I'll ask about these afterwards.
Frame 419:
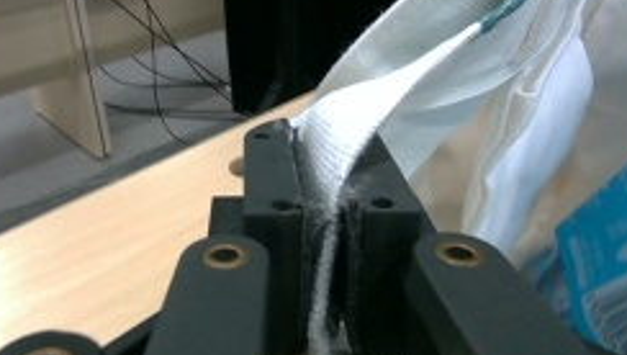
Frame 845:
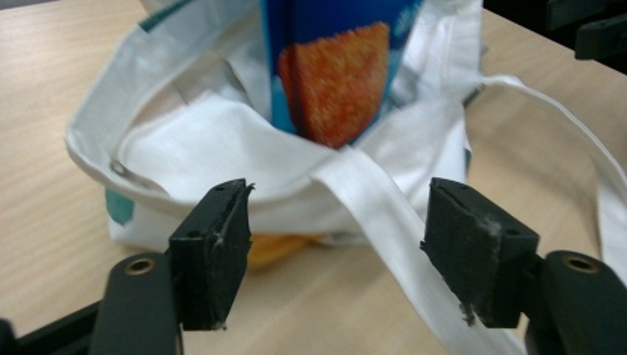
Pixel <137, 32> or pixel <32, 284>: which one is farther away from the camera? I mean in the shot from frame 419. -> Farther: pixel <137, 32>
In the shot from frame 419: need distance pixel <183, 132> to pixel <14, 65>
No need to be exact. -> Best guess: 0.7 meters.
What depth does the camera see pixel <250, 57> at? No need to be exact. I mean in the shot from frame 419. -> It's roughly 1.7 meters from the lens.
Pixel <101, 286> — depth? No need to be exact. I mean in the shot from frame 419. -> I'd estimate 0.5 meters.
